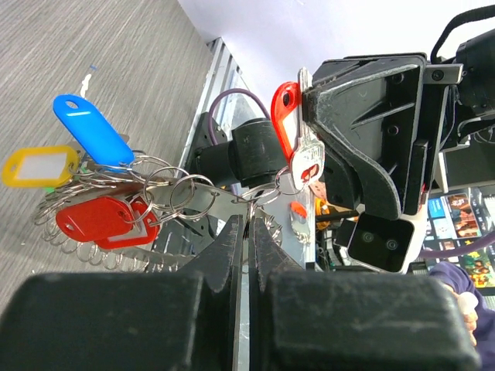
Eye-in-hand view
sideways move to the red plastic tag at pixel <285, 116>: right: 0.018 m
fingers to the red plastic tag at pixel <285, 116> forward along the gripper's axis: 0.019 m
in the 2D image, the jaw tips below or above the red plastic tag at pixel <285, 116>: below
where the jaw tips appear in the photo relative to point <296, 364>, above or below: above
